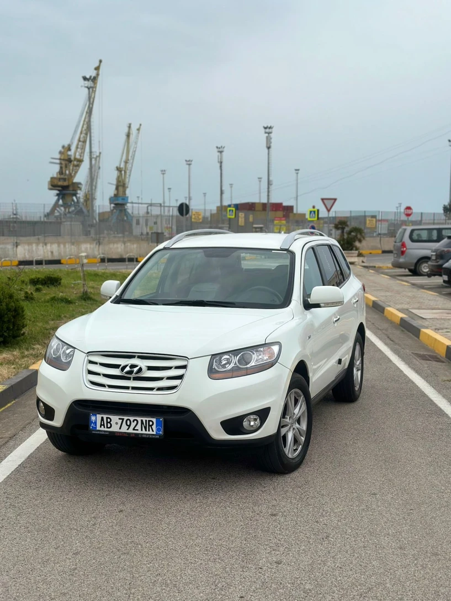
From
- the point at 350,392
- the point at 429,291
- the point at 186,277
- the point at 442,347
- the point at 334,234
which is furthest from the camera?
the point at 334,234

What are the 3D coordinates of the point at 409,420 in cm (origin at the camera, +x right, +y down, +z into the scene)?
(164, 107, 618)

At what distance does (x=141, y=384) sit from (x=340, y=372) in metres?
2.56

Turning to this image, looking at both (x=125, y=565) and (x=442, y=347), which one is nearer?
(x=125, y=565)

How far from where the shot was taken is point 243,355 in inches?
173

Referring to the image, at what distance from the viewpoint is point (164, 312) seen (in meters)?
5.07

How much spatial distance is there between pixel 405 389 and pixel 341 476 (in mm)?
3015

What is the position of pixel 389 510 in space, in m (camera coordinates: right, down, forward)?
(0.97, 1.24, 4.12)

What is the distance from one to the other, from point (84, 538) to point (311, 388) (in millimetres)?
2123

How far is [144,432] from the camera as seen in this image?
13.9 ft

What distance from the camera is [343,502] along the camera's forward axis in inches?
167

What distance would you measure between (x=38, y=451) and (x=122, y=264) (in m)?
32.9

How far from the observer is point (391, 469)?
15.9ft

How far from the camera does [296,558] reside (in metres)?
3.46

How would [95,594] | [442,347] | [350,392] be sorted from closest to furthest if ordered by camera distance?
1. [95,594]
2. [350,392]
3. [442,347]

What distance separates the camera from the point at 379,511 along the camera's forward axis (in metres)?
4.10

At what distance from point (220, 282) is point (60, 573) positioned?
2772 mm

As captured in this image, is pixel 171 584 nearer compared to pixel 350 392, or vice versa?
pixel 171 584

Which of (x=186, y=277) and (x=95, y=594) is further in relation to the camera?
(x=186, y=277)

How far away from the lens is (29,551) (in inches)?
141

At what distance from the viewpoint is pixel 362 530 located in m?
3.83

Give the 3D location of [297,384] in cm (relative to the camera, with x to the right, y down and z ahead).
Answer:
(49, 58, 474)

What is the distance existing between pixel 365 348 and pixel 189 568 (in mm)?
7262
